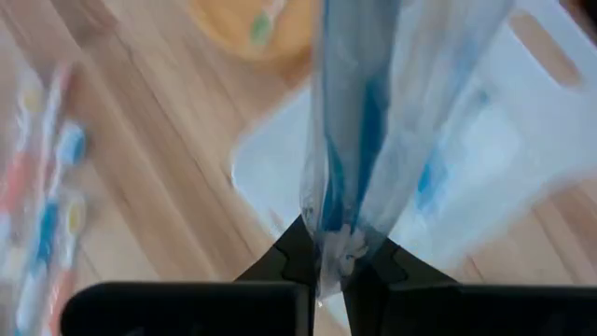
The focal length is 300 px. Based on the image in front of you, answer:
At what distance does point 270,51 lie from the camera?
23.6 centimetres

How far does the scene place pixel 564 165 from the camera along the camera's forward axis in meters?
0.225

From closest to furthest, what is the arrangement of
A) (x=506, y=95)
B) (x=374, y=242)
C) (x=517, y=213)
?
(x=374, y=242)
(x=506, y=95)
(x=517, y=213)

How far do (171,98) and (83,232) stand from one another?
0.134m

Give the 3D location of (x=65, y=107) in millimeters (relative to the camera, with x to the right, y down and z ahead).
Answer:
(-193, -51, 249)

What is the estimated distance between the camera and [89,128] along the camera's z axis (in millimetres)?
250

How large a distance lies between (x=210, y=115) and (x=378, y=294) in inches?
8.50

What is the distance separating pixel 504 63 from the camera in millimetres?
217

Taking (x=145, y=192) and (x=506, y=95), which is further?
(x=145, y=192)

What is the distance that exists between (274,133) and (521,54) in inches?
7.41

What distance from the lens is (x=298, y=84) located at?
244mm

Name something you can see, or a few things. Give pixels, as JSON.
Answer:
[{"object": "wrapped blue toothbrush", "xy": [359, 122]}, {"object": "white bin", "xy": [466, 188]}]

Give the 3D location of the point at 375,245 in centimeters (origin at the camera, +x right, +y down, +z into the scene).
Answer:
(1.9, 1.9, 7.5)

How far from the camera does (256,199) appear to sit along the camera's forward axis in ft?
0.630

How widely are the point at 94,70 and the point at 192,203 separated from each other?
0.136 m

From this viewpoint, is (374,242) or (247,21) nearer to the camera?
(374,242)

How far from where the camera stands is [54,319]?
247 millimetres

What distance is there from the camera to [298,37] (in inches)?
9.27
